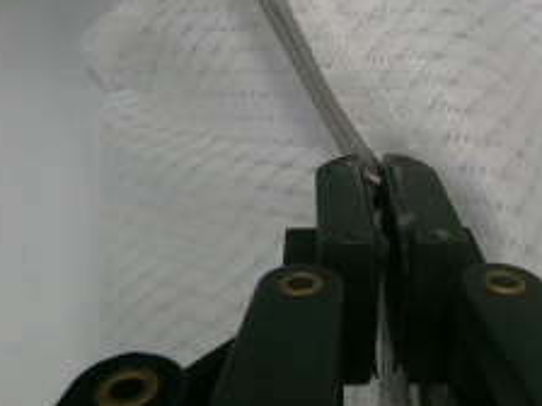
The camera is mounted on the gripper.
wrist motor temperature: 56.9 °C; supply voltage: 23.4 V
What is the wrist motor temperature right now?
56.9 °C

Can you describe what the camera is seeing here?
A dark gripper with brass-coloured rings at its joints reaches in from the bottom of the view. Its fingertips are at the end of a grey, textured strip that runs up to the top edge. Behind it is white fabric with a mesh-like pattern, with a plain pale area on the left.

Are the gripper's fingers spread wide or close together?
The fingers are close together.

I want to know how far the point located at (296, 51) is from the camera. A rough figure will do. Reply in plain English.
Somewhere near 11 centimetres.

